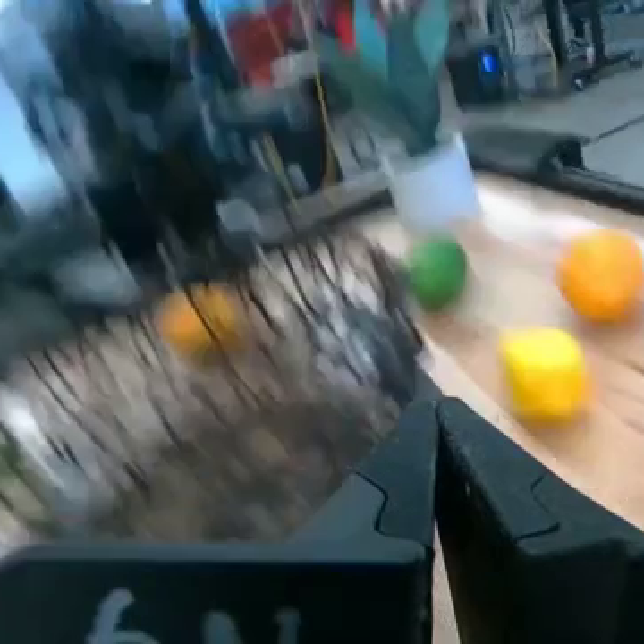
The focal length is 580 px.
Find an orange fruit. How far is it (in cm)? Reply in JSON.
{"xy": [603, 278], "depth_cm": 36.8}
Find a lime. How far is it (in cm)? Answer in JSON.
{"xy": [439, 267], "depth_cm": 46.7}
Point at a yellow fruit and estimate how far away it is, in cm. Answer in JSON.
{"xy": [542, 360], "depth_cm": 31.0}
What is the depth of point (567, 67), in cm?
445.2
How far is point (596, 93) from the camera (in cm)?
397.3
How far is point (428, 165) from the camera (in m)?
0.638
